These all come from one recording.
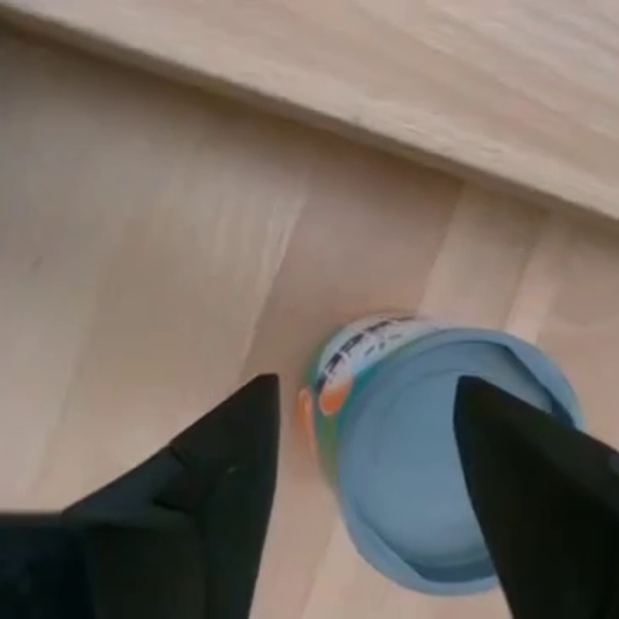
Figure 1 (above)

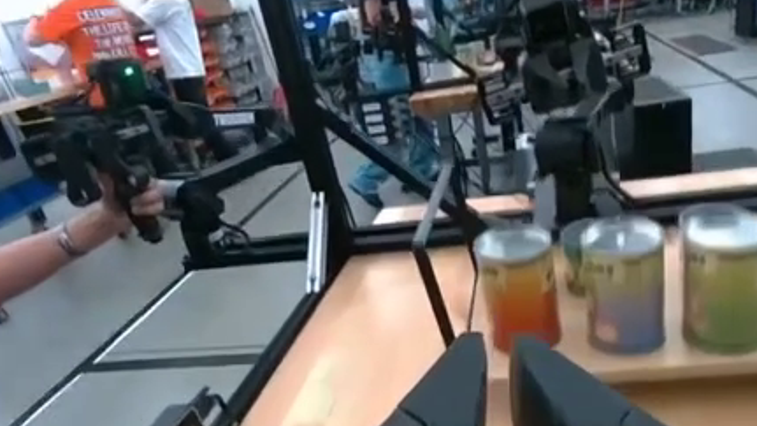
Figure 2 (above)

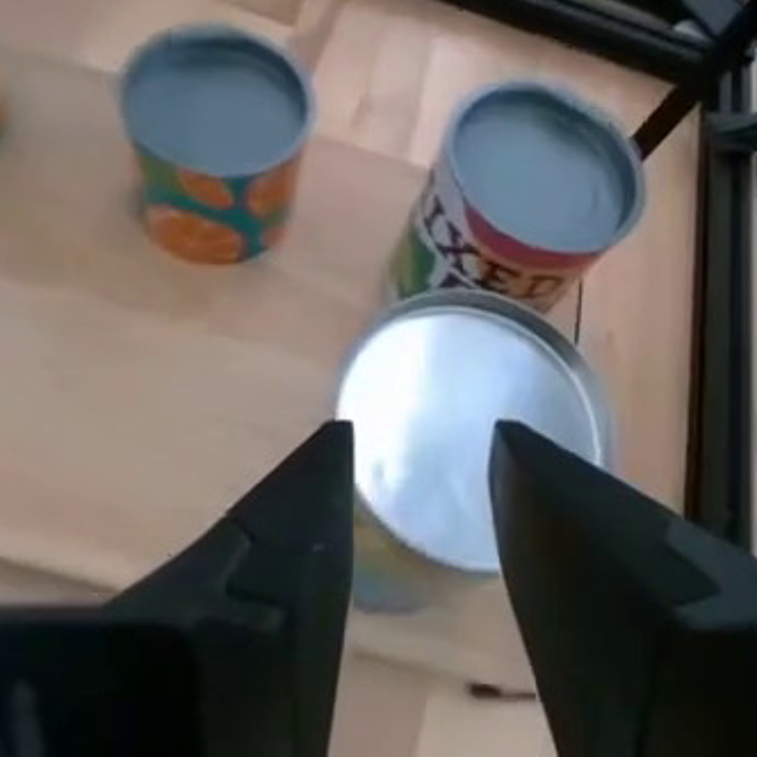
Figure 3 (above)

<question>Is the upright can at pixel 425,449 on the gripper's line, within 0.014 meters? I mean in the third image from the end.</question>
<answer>no</answer>
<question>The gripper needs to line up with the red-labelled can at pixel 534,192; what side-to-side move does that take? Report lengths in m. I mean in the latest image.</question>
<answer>It comes to 0.043 meters right.</answer>
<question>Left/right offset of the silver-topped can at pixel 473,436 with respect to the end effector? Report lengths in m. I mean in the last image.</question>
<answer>It comes to 0.015 meters right.</answer>
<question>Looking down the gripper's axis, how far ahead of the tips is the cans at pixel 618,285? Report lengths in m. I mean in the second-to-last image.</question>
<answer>0.327 meters along the approach axis.</answer>
